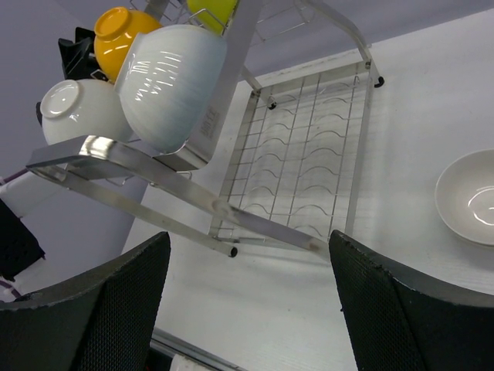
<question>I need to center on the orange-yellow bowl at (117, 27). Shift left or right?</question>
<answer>left</answer>
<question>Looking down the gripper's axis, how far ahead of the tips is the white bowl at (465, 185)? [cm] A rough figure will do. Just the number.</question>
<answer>18</answer>
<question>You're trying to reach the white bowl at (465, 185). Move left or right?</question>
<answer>right</answer>
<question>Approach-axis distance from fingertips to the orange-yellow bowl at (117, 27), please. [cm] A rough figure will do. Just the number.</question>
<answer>32</answer>
